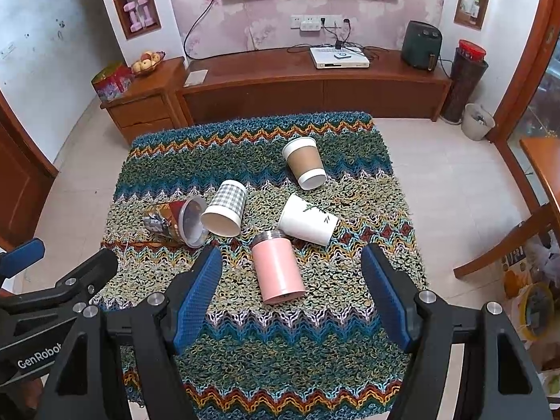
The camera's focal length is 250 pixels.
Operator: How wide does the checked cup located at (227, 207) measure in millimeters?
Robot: 60
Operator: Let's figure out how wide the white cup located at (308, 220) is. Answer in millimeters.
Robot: 56
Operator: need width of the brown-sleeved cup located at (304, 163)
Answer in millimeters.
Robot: 61
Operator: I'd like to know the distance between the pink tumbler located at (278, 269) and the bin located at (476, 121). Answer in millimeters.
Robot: 1726
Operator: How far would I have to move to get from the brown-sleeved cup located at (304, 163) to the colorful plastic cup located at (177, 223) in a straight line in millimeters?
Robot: 247
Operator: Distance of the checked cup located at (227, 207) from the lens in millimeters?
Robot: 393
